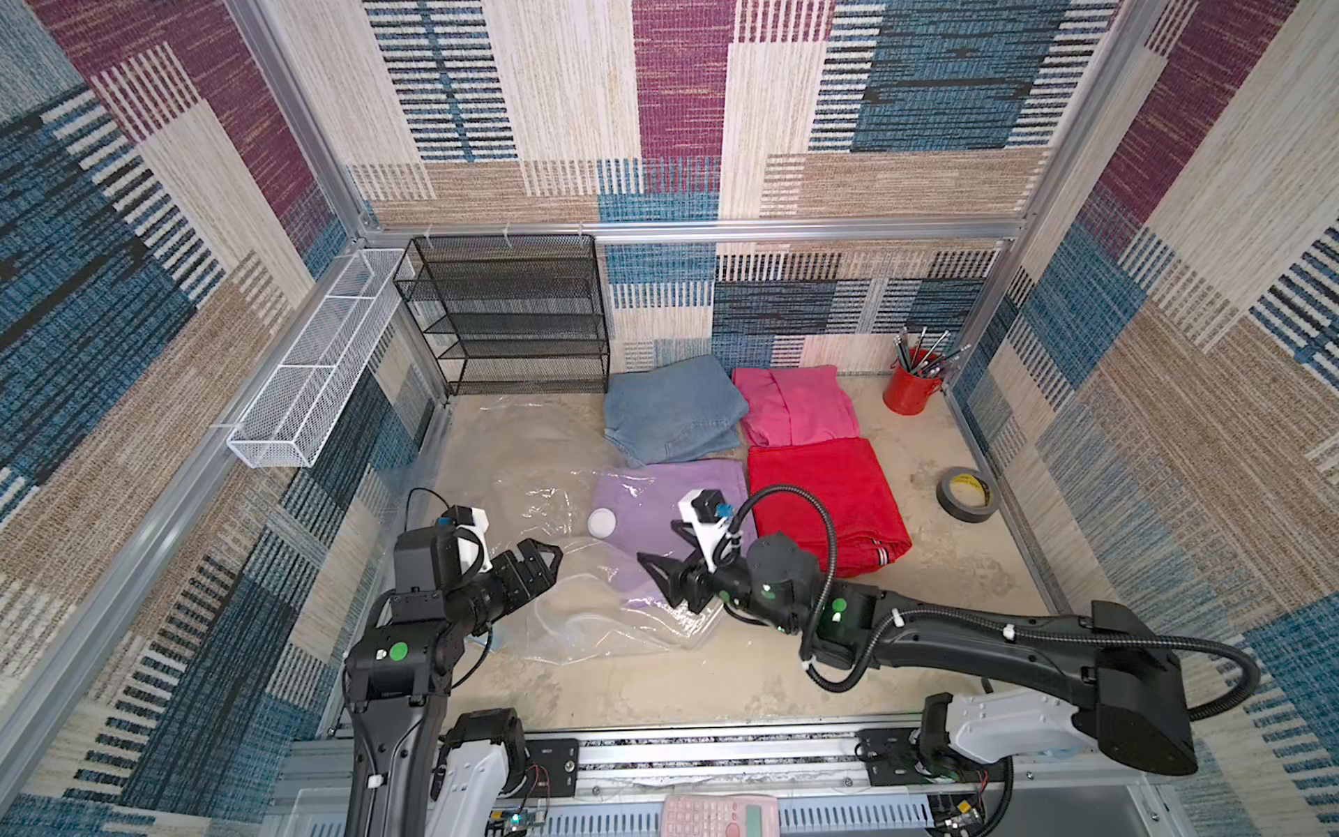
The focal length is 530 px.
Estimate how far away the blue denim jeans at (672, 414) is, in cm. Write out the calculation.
Physical span: about 29.5 cm
Edges: (604, 432), (741, 395)
Span in the image = sqrt((741 - 604)^2 + (432 - 395)^2) = 142 px
Depth = focal length * physical span / span in the image = 530 * 29.5 / 142 = 110.1 cm
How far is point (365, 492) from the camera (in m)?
0.965
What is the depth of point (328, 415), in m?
0.729
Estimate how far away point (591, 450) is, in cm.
105.8
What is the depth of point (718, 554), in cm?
60.4
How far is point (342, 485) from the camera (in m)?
0.899
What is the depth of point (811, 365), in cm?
125.5
